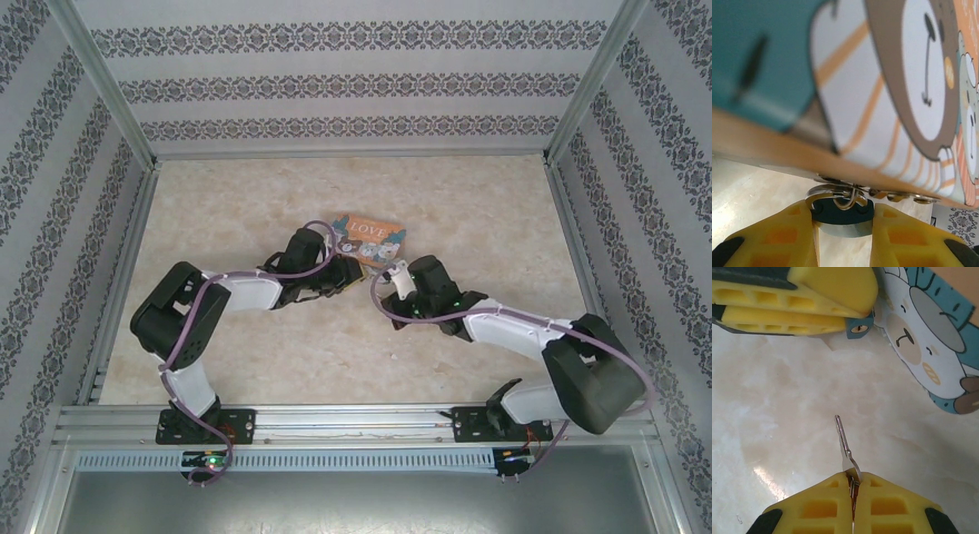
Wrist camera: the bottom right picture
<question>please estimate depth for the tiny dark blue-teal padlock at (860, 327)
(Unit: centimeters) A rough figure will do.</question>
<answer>11</answer>
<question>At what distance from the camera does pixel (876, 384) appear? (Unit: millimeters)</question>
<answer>157</answer>
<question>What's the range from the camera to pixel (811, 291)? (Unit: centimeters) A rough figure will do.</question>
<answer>7</answer>
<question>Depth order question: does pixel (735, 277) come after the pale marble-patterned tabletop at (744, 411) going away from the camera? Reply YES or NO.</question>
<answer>NO</answer>
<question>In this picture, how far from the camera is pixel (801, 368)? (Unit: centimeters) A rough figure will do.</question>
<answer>18</answer>
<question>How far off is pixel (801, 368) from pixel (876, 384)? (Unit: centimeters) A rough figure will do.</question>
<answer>6</answer>
